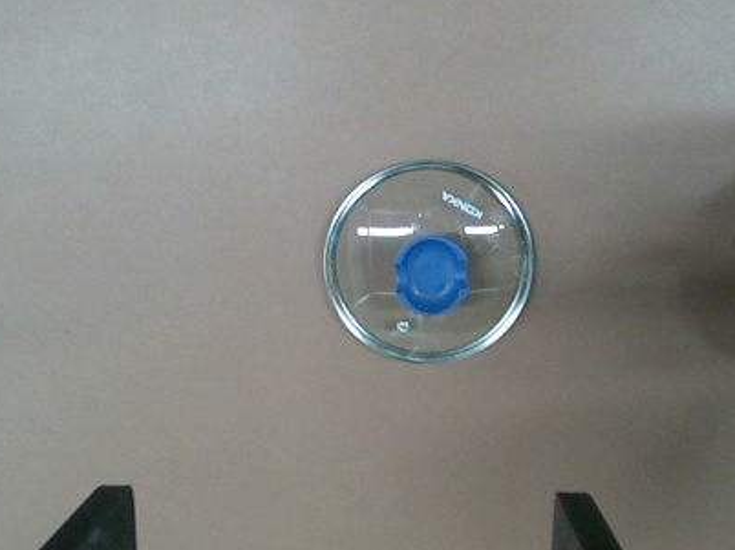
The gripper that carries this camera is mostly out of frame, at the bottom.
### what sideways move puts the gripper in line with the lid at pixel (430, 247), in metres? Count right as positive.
0.040

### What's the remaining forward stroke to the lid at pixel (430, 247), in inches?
14.7

